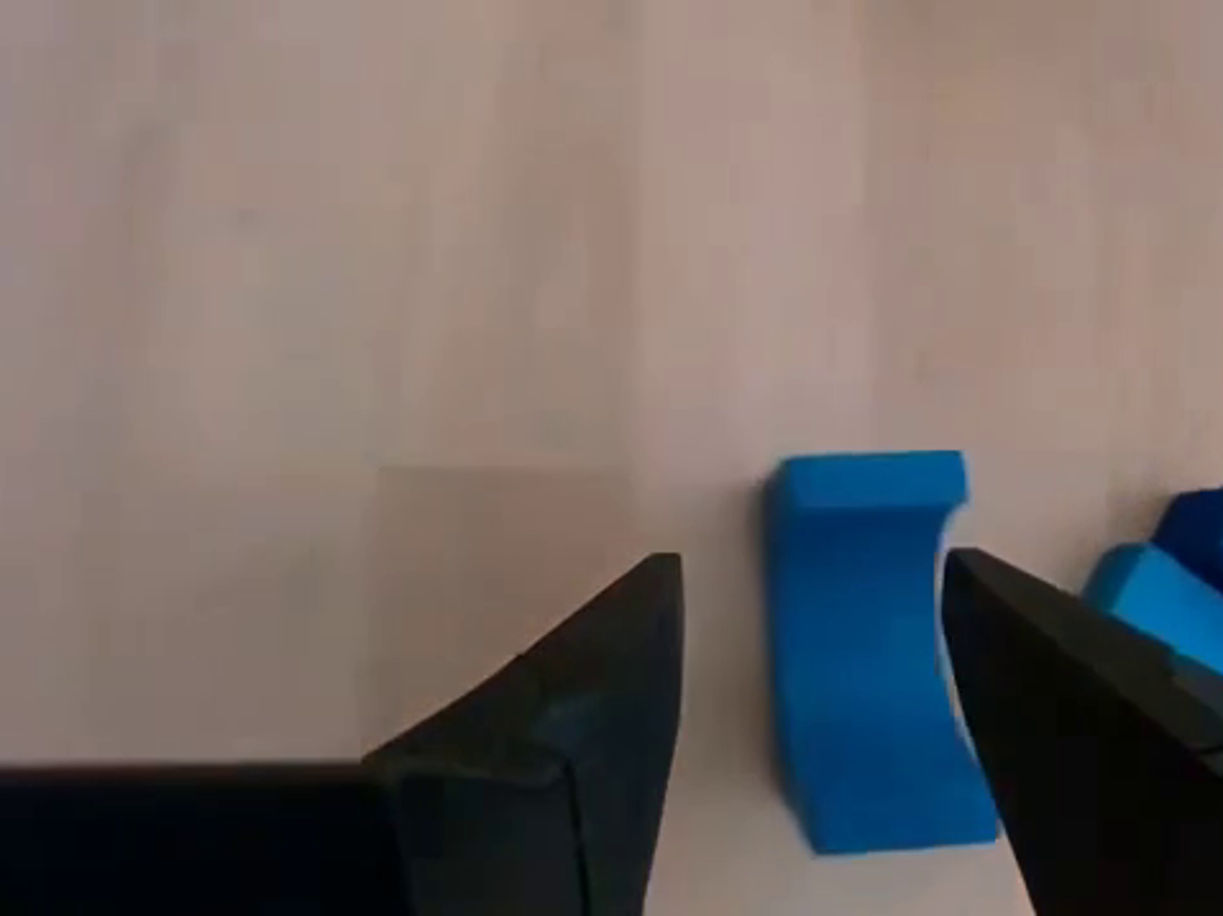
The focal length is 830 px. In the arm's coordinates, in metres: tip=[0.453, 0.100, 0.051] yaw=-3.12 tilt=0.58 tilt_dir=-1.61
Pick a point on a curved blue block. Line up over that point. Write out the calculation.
Curved blue block: at (886, 781)
Going straight down, the gripper lands at: (776, 614)
Error right in the image: about 0.018 m
Error up in the image: about -0.028 m
Image right, in the arm's axes = (cos(yaw), sin(yaw)) = (cos(-3.12), sin(-3.12)) = (-1.000, -0.022)
Image up, in the arm's axes = (-sin(yaw), cos(yaw)) = (0.022, -1.000)
Move = error right * image right + error up * image up = 0.018 * (-1.000, -0.022) + (-0.028) * (0.022, -1.000) = (-0.019, 0.028) m
New position = tip + move = (0.453, 0.100) + (-0.019, 0.028) = (0.434, 0.128) m
Distance to move = sqrt((-0.019)^2 + 0.028^2) = 0.034 m
Lined up before moving (within 0.02 m)? 0.034 >= 0.02, so no
